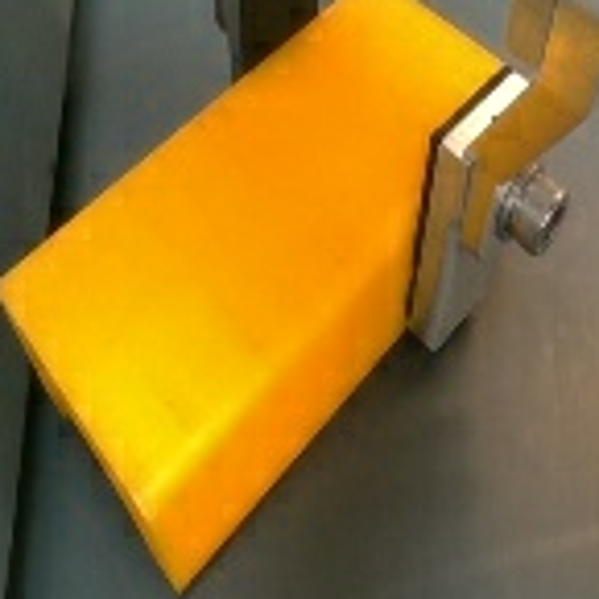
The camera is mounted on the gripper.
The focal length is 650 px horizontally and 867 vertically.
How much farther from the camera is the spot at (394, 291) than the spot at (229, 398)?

0.02 m

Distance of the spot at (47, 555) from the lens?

0.13 m

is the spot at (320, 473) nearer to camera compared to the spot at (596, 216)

yes

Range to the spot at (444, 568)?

0.12 m

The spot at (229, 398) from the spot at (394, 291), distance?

0.04 m

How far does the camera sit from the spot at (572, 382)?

0.14 m

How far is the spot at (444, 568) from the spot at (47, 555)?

0.08 m

